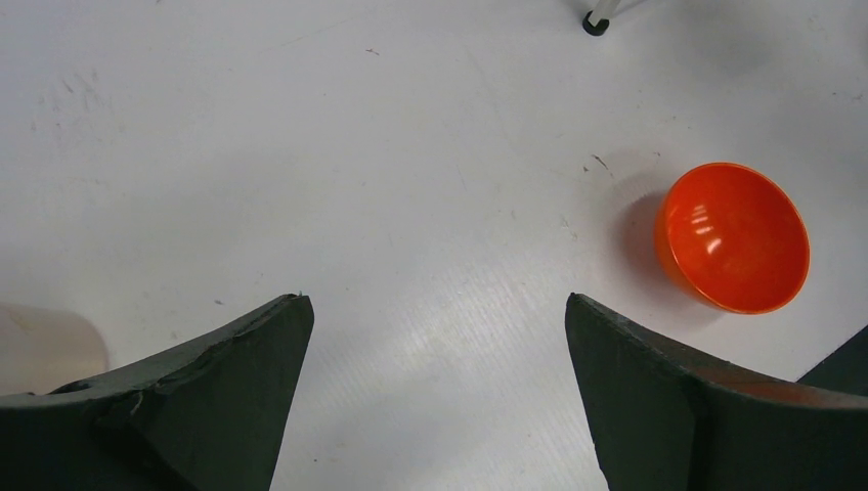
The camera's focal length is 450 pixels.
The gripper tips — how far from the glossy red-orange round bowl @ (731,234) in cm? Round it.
The separation between the fingertips and the glossy red-orange round bowl measures 31 centimeters.
